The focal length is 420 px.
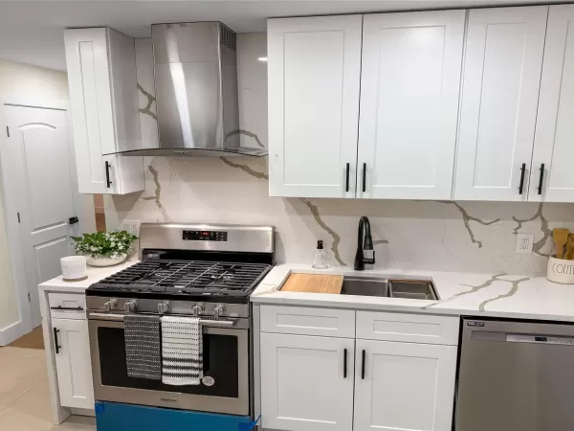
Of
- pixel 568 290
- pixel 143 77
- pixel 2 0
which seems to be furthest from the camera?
pixel 143 77

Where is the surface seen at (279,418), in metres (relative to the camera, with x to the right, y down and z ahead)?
(-0.04, 1.07, 2.23)

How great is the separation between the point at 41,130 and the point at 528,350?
398 cm

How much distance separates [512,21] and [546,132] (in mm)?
552

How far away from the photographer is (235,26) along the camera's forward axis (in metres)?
2.35

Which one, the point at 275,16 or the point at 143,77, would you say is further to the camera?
the point at 143,77

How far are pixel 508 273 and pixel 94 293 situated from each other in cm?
233

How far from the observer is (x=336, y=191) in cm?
229

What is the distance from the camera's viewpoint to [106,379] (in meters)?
2.27

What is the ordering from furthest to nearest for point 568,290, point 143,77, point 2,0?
point 143,77, point 568,290, point 2,0

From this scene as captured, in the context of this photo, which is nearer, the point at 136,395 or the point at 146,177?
the point at 136,395

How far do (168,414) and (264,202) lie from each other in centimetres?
131

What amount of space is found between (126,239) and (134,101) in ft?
2.86

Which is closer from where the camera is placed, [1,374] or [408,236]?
[408,236]

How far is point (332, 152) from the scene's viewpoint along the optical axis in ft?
7.40

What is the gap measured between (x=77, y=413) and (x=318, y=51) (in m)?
2.55

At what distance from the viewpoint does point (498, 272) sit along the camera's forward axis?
2498 mm

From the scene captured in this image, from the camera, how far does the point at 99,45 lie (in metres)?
2.33

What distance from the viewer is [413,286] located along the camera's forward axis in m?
2.46

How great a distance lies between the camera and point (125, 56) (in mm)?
2506

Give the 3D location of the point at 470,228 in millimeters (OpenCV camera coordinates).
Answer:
(1071, 75, 2494)

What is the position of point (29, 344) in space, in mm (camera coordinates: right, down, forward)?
(-2145, 1070, 3459)

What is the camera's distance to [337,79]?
2180mm
